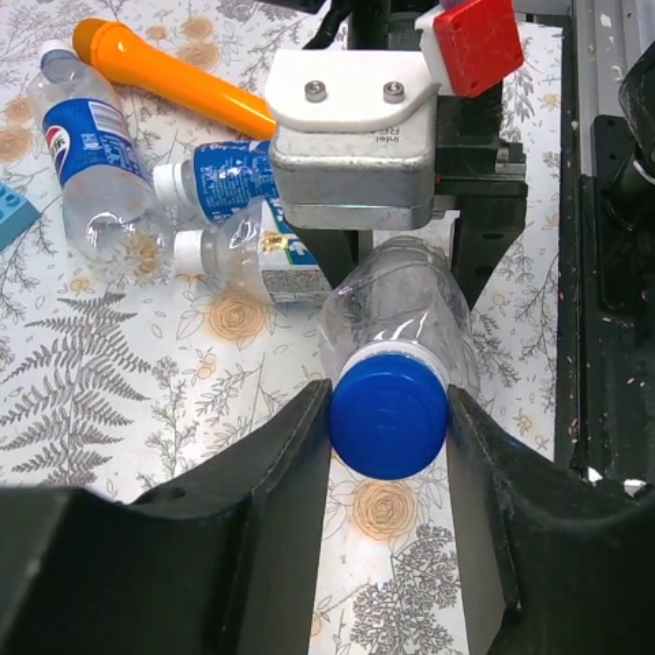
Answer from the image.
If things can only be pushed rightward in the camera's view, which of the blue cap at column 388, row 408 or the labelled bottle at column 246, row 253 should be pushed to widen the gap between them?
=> the blue cap
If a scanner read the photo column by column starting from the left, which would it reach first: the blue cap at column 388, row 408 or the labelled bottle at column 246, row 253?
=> the labelled bottle
